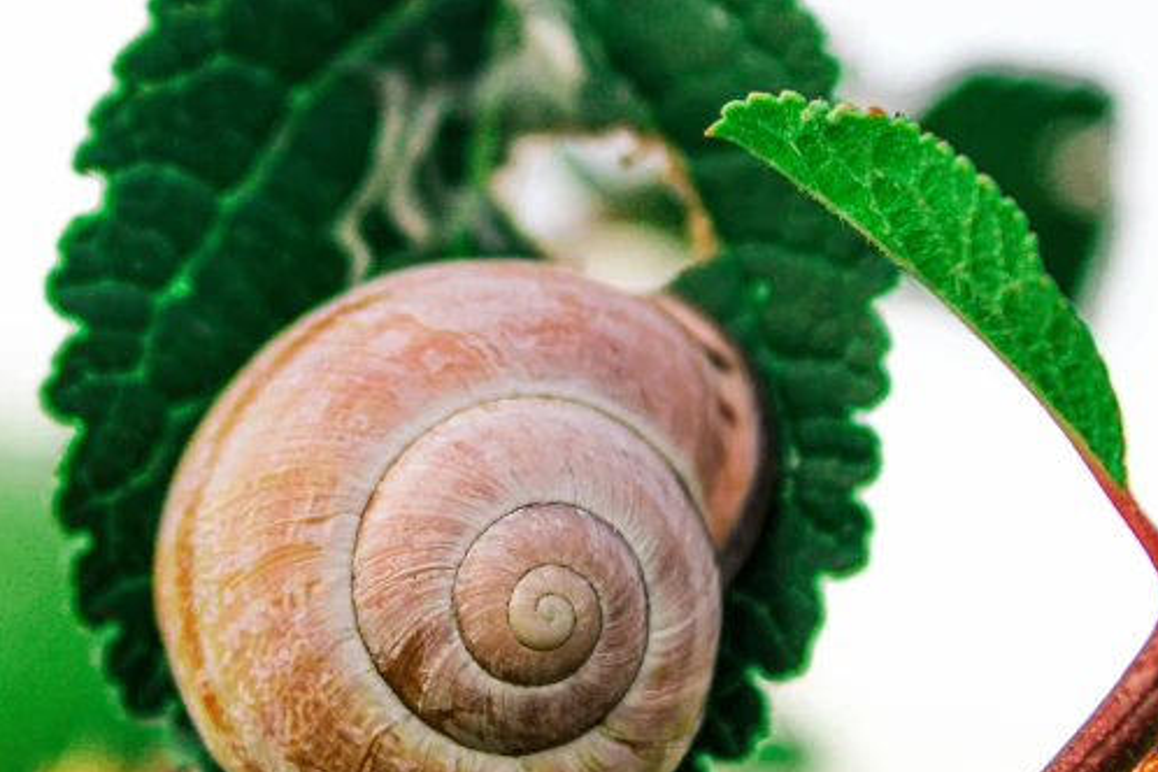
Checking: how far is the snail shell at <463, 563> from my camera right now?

Maybe 0.081 m.

